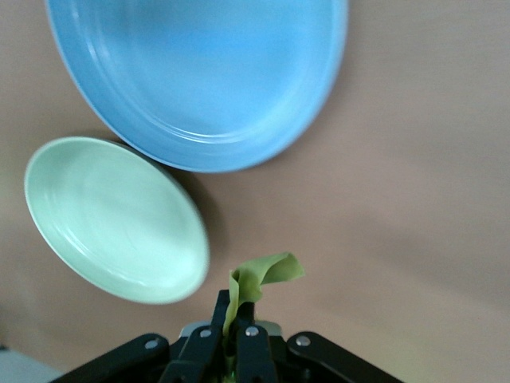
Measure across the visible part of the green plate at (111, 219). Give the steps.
True size ≈ 19.7 cm
Edges: (29, 161), (204, 278)
Size in pixels = sqrt((204 - 29)^2 + (278 - 161)^2) = 211 px
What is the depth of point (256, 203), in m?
0.278
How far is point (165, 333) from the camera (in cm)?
41.8
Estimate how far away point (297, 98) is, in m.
0.205
